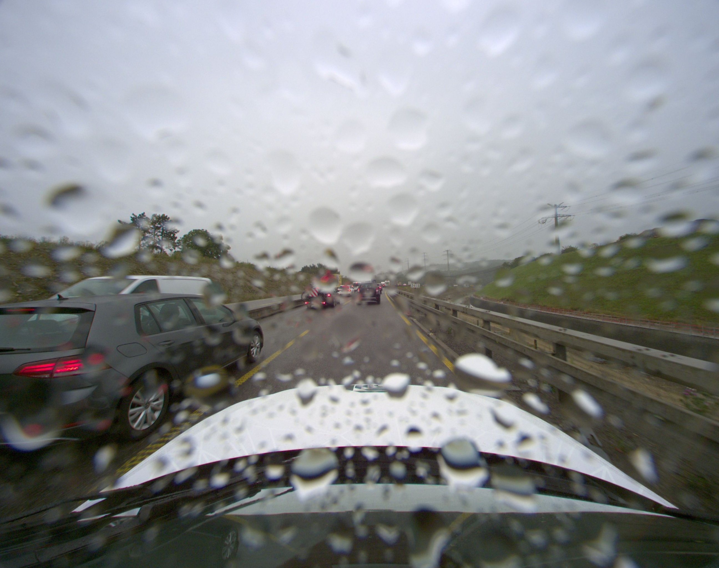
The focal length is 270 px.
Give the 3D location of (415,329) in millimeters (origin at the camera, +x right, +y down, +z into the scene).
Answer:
(1621, 1479, 8511)

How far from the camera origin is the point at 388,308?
16.2 m

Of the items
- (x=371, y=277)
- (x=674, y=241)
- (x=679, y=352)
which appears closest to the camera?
(x=371, y=277)

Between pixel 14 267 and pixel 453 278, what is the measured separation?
28498 millimetres

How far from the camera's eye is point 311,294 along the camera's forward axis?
16.1 meters

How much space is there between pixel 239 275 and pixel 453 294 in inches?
1638

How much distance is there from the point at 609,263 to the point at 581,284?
13.4 m

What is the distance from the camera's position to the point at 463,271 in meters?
15.4

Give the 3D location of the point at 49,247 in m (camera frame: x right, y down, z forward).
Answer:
(-26.61, -2.93, 22.70)

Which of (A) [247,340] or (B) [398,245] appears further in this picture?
(B) [398,245]

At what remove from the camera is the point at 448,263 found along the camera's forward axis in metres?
15.5

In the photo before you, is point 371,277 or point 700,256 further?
point 700,256

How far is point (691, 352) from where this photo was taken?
36124 mm

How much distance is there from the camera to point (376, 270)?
19.2 m

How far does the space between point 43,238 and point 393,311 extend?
31.9 m

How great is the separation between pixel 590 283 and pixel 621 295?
1638 cm

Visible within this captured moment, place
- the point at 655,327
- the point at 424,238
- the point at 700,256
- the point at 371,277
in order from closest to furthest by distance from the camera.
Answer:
1. the point at 424,238
2. the point at 371,277
3. the point at 655,327
4. the point at 700,256

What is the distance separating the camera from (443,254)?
1569 cm

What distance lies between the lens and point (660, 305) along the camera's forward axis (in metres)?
46.4

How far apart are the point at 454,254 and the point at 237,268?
4539cm

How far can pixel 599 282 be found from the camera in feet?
227

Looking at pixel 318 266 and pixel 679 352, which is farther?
pixel 679 352

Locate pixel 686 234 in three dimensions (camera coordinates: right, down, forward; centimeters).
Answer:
(7746, -1130, 6468)
